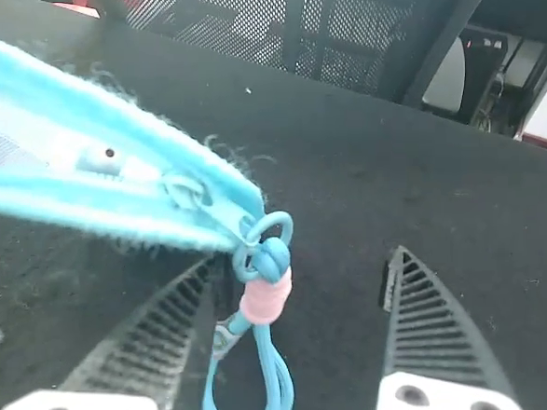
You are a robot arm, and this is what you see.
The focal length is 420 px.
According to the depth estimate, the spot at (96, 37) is 0.480 m from the camera.
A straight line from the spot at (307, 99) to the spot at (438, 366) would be 0.353 m long.
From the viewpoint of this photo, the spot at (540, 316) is 0.259 m away.
